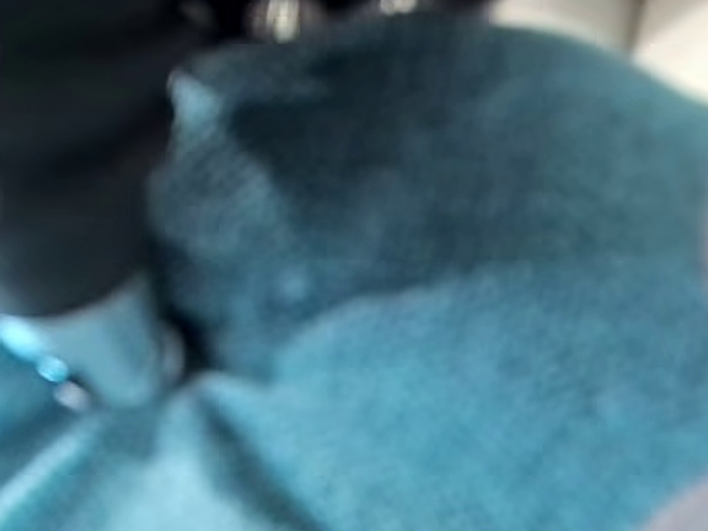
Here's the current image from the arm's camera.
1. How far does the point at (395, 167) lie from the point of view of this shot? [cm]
7.8
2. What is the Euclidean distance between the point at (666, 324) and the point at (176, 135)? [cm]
6.9
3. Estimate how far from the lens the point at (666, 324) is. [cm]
7.5
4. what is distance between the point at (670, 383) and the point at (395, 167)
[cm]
4.6
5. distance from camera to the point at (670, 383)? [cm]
7.4
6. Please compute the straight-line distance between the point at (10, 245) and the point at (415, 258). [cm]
5.2
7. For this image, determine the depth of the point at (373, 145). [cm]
7.9
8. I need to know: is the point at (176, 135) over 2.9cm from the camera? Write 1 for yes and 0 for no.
1
